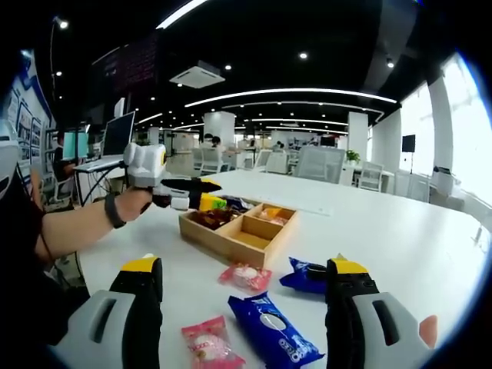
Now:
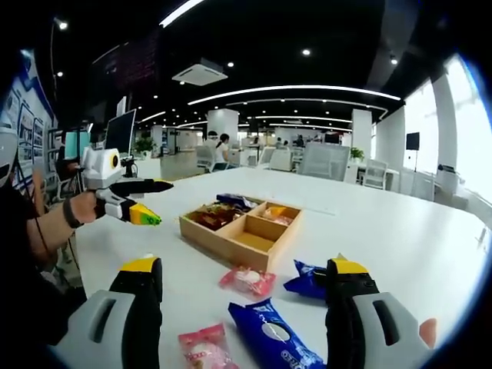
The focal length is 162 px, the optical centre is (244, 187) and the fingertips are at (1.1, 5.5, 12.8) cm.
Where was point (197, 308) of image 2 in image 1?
[198, 303]
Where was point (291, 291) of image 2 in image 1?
[287, 286]
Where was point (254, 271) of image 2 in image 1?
[251, 268]
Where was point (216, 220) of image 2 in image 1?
[214, 220]
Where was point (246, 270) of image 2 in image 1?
[244, 267]
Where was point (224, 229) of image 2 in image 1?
[222, 228]
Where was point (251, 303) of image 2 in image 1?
[250, 296]
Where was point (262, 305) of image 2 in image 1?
[260, 298]
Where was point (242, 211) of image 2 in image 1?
[239, 212]
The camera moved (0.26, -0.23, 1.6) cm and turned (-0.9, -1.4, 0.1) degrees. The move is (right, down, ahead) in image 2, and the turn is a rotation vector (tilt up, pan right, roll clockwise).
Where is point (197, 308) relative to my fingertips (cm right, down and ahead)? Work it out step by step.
Match in image 1: (198, 303)
Lens distortion: too large to triangulate
Depth ≈ 15.7 cm
Right of the camera ≈ -6.0 cm
Down from the camera ≈ 15.4 cm
From the fingertips = (right, down, depth) − fingertips = (-6.0, 15.4, 15.7) − (1.1, 5.5, 12.8) = (-7.1, 9.9, 2.9) cm
If I closed now, would that point be between the fingertips? no
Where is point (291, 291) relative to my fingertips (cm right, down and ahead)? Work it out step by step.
Match in image 1: (287, 286)
Lens distortion: too large to triangulate
Depth ≈ 17.9 cm
Right of the camera ≈ 6.4 cm
Down from the camera ≈ 14.1 cm
From the fingertips = (right, down, depth) − fingertips = (6.4, 14.1, 17.9) − (1.1, 5.5, 12.8) = (5.3, 8.6, 5.1) cm
If I closed now, would that point be between the fingertips? no
